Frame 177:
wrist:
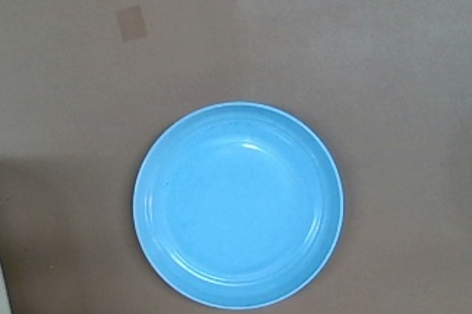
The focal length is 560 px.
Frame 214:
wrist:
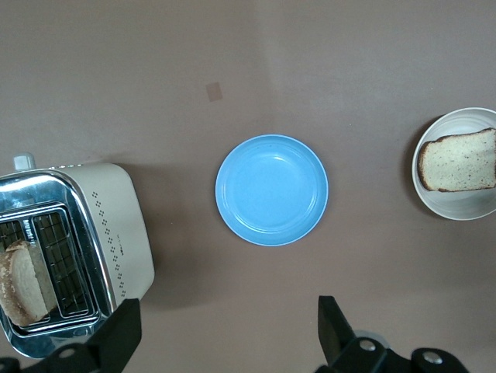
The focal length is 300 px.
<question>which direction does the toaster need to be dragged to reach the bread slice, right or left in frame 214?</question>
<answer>right</answer>
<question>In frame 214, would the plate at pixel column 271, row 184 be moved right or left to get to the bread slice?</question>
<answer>right</answer>
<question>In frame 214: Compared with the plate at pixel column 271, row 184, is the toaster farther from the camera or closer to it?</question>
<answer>closer</answer>
